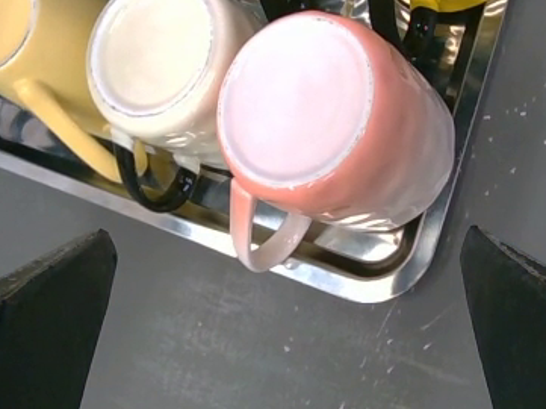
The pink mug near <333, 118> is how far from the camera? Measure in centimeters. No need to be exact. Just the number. 22
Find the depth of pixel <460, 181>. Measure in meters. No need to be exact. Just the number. 0.30
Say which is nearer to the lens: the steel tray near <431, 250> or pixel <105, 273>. pixel <105, 273>
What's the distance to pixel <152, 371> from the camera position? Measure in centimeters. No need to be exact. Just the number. 36
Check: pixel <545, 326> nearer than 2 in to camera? Nope.
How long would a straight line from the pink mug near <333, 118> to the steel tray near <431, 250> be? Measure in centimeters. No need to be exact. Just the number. 11
